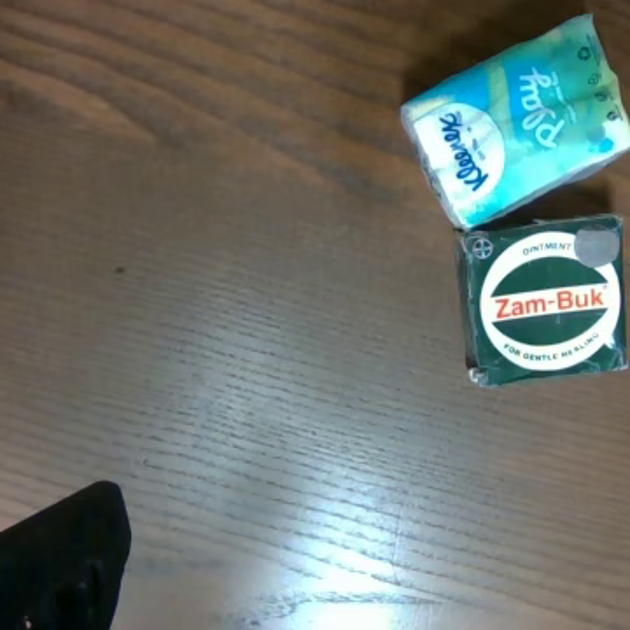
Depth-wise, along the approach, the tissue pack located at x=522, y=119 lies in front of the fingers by 14.2cm.
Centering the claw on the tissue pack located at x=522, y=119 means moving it 4.6cm to the right and 4.7cm up.
